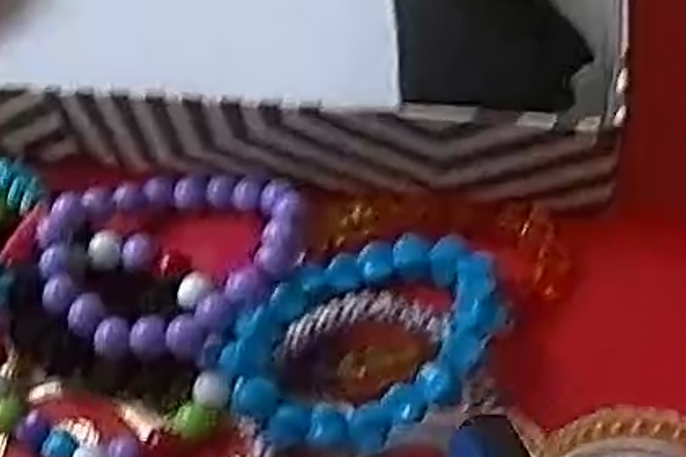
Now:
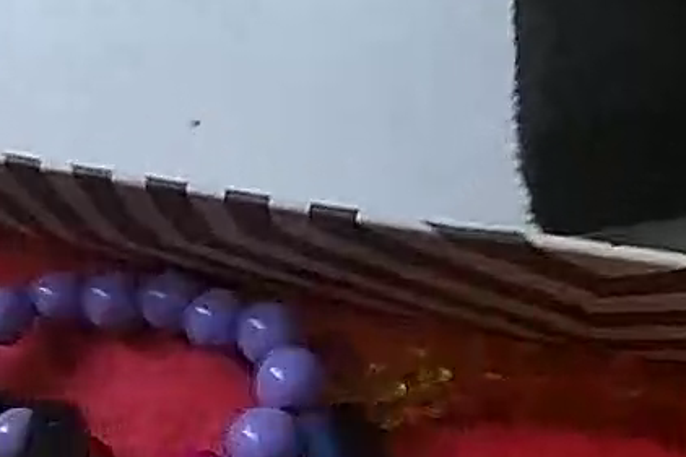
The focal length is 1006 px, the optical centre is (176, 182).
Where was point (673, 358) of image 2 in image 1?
[484, 195]
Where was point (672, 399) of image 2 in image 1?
[487, 219]
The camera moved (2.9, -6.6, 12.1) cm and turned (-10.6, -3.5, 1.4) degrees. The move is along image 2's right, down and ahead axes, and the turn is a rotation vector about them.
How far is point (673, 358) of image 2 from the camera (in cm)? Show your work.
In image 1: (484, 195)
Lens distortion: too large to triangulate
Depth by eye ≈ 11.7 cm
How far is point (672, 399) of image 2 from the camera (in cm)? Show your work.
In image 1: (487, 219)
Lens distortion: too large to triangulate
Depth by eye ≈ 11.9 cm
